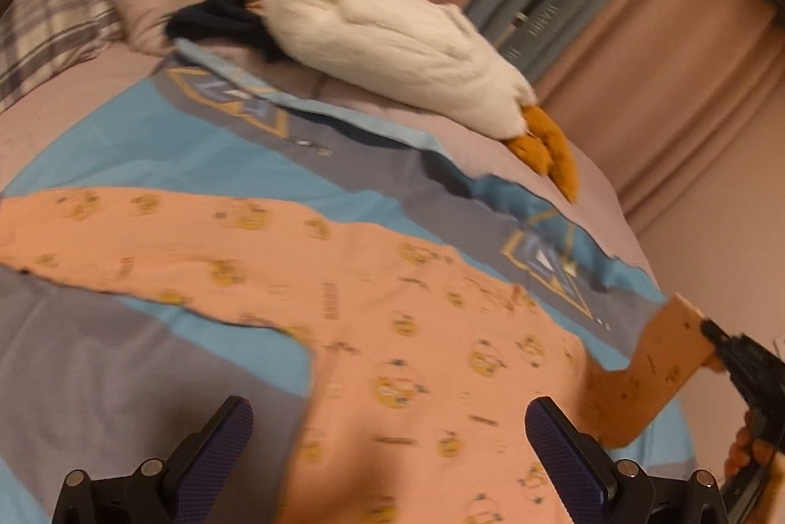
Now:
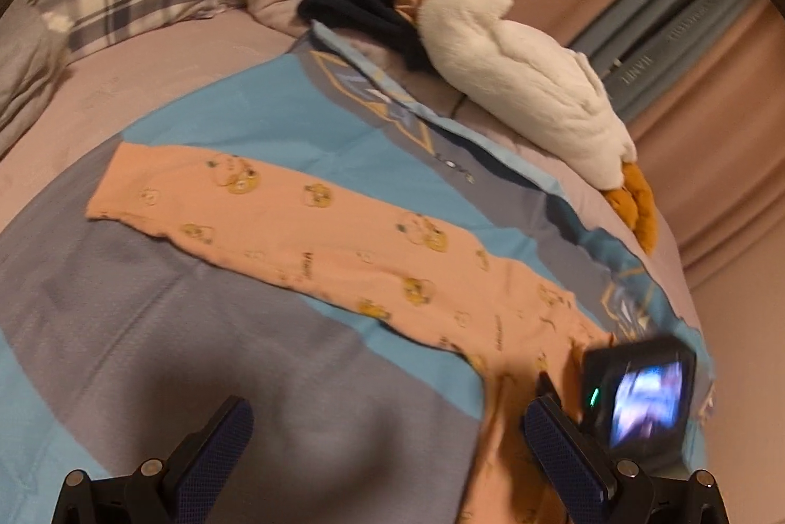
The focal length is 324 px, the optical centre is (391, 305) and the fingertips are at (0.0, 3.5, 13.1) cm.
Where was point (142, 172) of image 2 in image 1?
[15, 220]
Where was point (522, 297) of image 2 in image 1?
[371, 260]
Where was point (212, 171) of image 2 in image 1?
[64, 205]
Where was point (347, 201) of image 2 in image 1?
[171, 203]
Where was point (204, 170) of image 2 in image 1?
[58, 207]
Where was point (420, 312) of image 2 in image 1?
[228, 293]
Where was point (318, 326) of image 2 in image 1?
[128, 321]
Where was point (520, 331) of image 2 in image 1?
[364, 296]
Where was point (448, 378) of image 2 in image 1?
[264, 355]
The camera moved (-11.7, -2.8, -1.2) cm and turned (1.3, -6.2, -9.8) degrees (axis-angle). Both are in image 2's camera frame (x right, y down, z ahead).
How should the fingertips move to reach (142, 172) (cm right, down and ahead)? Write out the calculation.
In image 1: (15, 220)
Lens distortion: too large to triangulate
Estimated depth ≈ 17.6 cm
Right of the camera ≈ -18.8 cm
Down from the camera ≈ -10.0 cm
Offset = (right, down, depth) - fingertips = (-18.8, -10.0, 17.6) - (0.0, 3.5, 13.1) = (-18.8, -13.5, 4.5) cm
Between the fingers? no
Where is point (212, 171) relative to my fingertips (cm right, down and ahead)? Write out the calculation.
In image 1: (64, 205)
Lens distortion: too large to triangulate
Estimated depth ≈ 21.2 cm
Right of the camera ≈ -14.0 cm
Down from the camera ≈ -10.6 cm
Offset = (right, down, depth) - fingertips = (-14.0, -10.6, 21.2) - (0.0, 3.5, 13.1) = (-14.0, -14.1, 8.1) cm
Between the fingers? no
